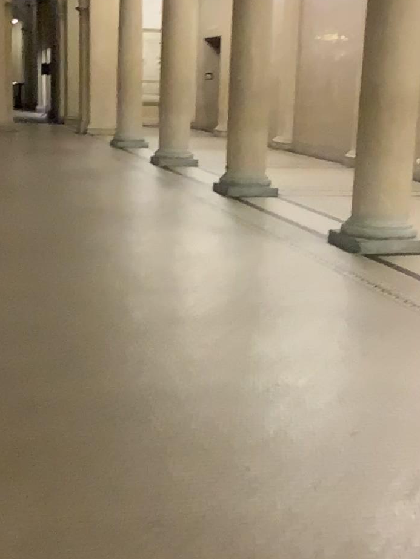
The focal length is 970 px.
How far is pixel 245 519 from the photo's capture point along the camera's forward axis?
11.0 ft

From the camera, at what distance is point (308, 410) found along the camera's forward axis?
4.51 m

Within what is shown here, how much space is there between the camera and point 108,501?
347cm

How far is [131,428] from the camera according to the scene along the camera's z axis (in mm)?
4201

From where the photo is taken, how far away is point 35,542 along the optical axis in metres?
3.14

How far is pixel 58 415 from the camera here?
4.31m
